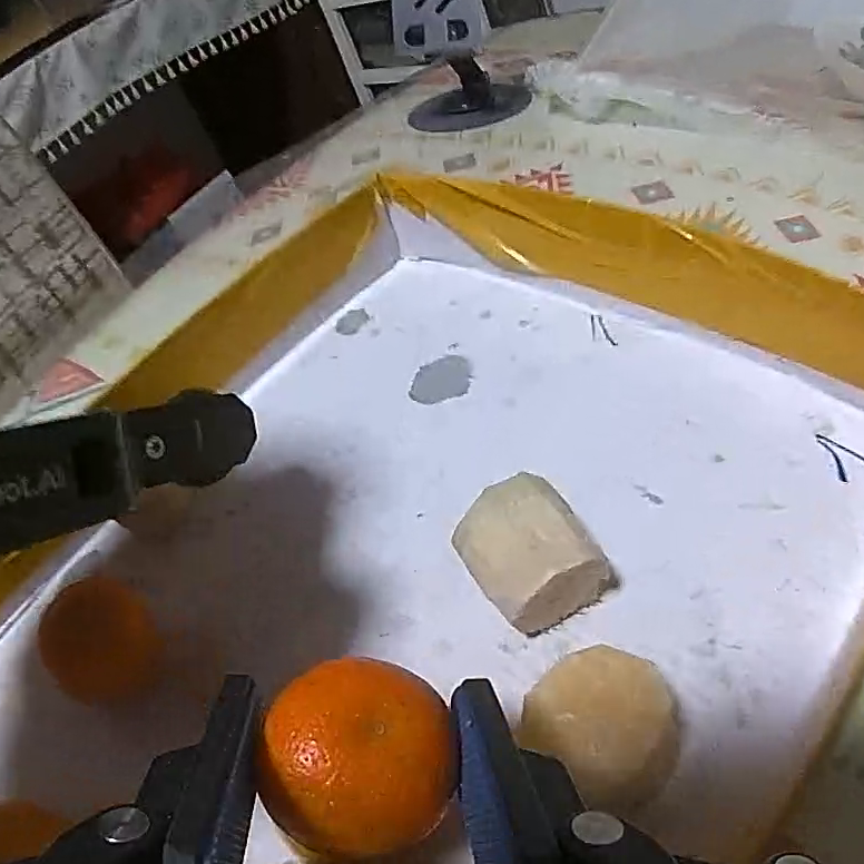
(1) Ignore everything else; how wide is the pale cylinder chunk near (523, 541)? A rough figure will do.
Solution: 3 centimetres
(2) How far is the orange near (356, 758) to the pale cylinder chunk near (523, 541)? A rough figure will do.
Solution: Somewhere around 7 centimetres.
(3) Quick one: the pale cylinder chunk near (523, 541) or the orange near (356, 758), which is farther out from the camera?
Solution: That's the pale cylinder chunk.
